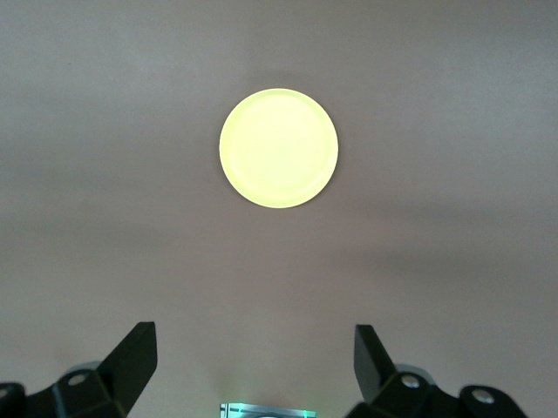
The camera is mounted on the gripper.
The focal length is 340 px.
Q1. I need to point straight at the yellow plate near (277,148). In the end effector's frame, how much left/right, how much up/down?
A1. 0.009 meters to the right and 0.114 meters up

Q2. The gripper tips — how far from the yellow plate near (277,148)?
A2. 0.410 meters

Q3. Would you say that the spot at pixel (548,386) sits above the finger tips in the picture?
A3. no

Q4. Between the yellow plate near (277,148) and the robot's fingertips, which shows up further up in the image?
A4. the yellow plate near (277,148)

